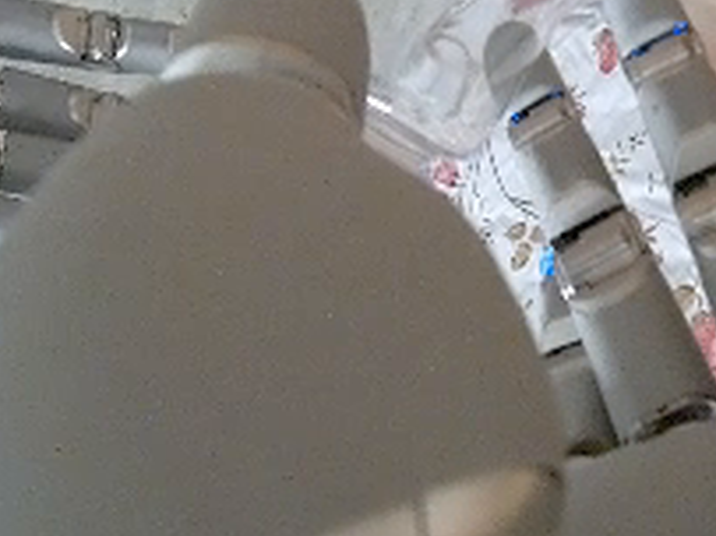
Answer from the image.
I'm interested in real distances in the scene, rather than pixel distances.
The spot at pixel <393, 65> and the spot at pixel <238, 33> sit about five centimetres from each other.
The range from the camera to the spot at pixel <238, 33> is nine centimetres.
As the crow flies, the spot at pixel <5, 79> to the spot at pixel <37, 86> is one centimetre.
